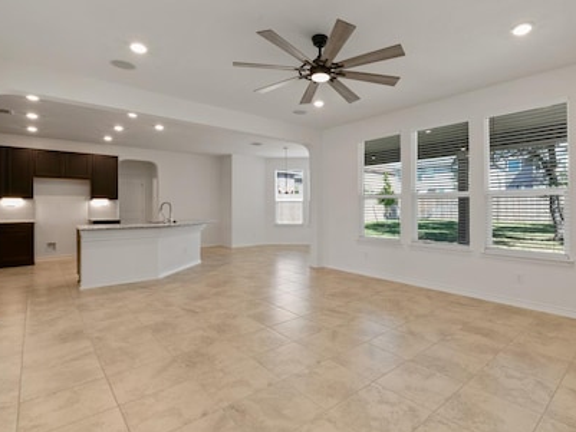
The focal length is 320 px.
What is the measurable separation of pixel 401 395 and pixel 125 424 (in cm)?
172

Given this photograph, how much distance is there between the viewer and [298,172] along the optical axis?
415 inches

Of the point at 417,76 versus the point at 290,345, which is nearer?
the point at 290,345

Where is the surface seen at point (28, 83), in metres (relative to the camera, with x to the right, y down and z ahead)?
(-2.88, -1.51, 3.96)

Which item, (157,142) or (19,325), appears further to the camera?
(157,142)

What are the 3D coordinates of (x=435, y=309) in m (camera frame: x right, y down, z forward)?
(1.87, 1.15, 3.86)

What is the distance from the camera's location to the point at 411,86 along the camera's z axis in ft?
13.5

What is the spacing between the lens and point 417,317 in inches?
142

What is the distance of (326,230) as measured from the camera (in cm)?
674

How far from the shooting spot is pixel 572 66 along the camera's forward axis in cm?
325

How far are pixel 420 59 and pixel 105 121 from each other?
5.68 meters

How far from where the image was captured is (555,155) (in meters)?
3.50

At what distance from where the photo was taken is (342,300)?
4.36 m

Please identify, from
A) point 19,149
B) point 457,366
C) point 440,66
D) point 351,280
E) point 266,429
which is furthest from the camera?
point 19,149

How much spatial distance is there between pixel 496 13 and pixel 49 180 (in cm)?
945

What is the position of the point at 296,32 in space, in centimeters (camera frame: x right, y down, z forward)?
(10, -168, 287)

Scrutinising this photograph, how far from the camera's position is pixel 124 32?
313 cm

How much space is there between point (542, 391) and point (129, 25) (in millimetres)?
4396

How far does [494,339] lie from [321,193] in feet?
14.4

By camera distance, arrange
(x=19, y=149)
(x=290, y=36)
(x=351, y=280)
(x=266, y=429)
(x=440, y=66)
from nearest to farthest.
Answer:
(x=266, y=429) → (x=290, y=36) → (x=440, y=66) → (x=351, y=280) → (x=19, y=149)

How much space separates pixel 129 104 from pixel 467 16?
4184 millimetres

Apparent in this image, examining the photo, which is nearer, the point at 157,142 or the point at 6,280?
the point at 6,280

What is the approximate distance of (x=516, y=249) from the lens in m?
3.90
